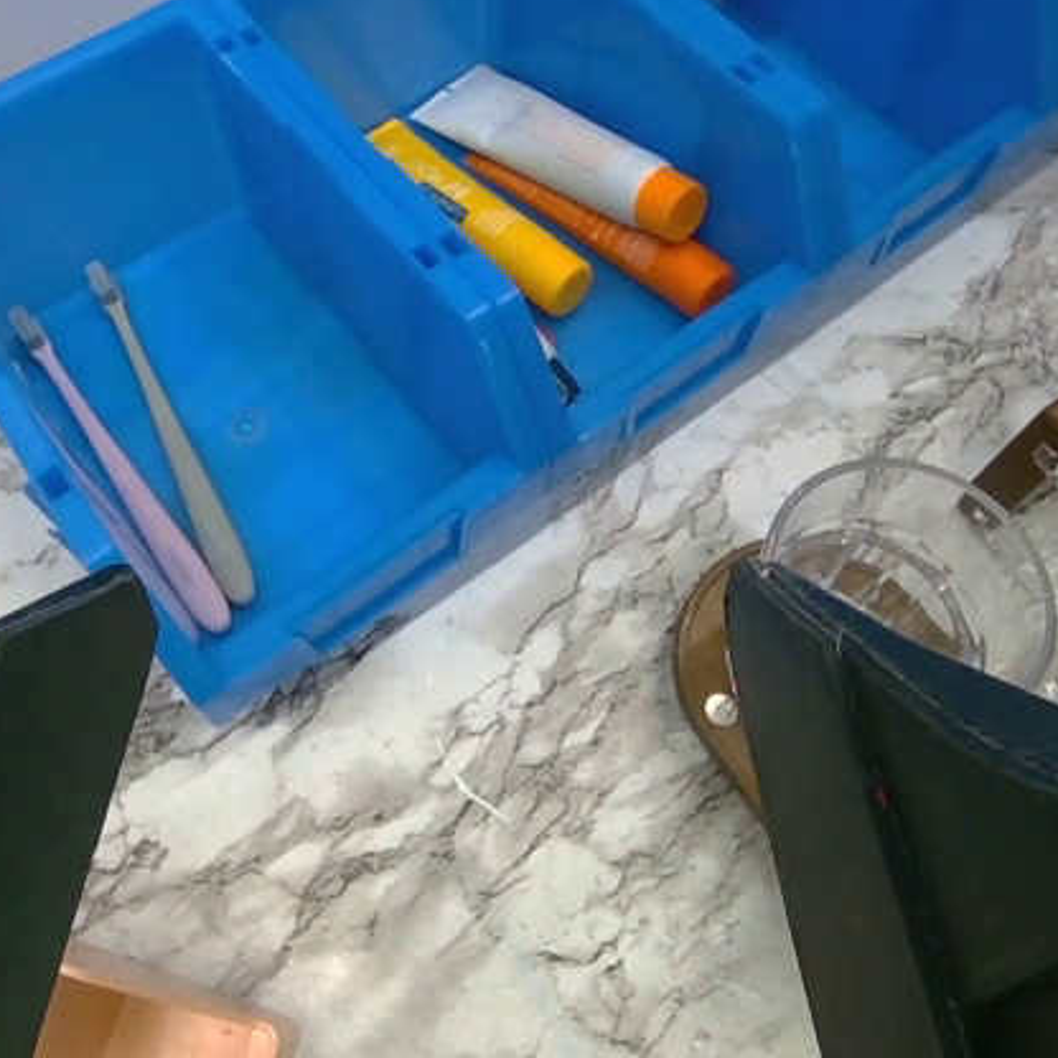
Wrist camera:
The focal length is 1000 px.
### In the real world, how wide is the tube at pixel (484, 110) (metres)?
To grasp the tube at pixel (484, 110), the gripper must open about 0.034 metres.

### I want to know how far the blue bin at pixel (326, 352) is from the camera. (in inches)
The camera sees the blue bin at pixel (326, 352) at a depth of 17.7 inches.

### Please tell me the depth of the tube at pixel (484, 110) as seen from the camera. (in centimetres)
The tube at pixel (484, 110) appears at a camera distance of 49.5 centimetres.

